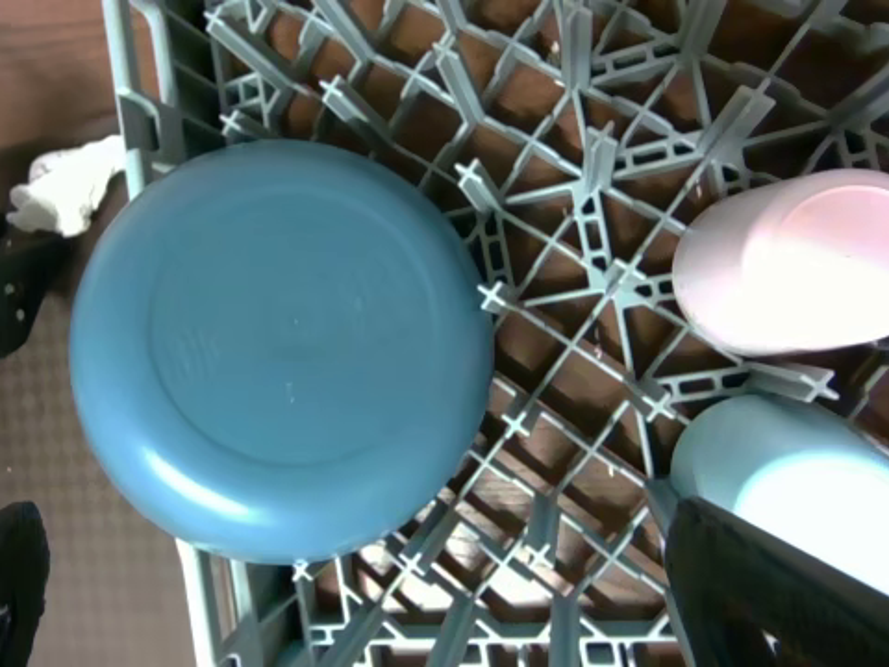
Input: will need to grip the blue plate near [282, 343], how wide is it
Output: About 0.18 metres, judging by the image.
